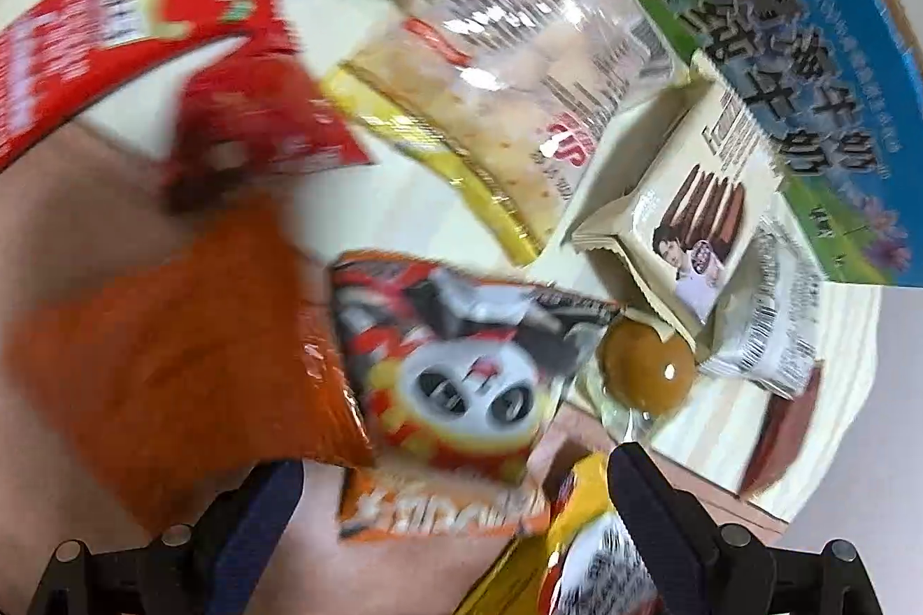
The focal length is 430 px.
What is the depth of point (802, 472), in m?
0.26
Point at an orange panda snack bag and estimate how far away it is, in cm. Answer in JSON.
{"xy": [459, 364], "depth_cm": 13.7}
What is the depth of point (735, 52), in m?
0.13
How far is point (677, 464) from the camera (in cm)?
18.8
